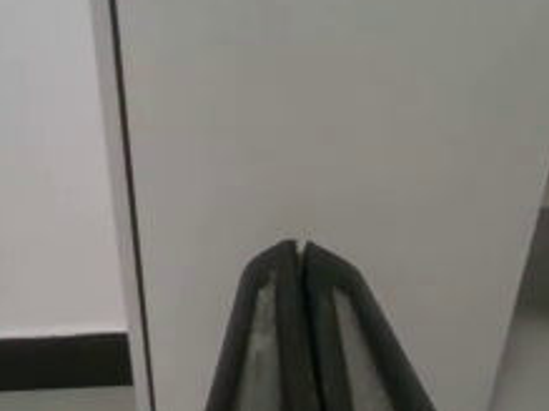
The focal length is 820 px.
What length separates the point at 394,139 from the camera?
17.41 inches

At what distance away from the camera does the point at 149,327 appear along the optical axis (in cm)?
48.1

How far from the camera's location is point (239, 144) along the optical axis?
429 millimetres

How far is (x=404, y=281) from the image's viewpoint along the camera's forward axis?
1.630 feet

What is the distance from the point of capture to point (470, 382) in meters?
0.554

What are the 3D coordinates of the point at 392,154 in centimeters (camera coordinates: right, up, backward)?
(6.2, 2.6, -44.8)

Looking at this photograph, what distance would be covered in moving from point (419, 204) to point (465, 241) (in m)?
0.042

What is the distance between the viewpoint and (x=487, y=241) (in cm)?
49.1

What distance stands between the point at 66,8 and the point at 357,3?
323 millimetres

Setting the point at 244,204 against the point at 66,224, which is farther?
the point at 66,224

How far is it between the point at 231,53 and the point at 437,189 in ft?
0.464

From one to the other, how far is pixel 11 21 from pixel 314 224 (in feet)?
1.082

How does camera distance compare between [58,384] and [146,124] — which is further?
[58,384]

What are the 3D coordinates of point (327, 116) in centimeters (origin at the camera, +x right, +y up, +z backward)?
(2.6, 4.4, -42.9)

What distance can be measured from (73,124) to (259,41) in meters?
0.337

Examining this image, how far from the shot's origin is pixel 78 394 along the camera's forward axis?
2.714 ft

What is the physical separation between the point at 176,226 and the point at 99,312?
1.257 ft

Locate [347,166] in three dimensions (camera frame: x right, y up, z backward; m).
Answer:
(0.038, 0.020, -0.447)

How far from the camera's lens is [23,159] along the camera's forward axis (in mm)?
708

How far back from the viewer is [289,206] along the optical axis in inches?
17.90
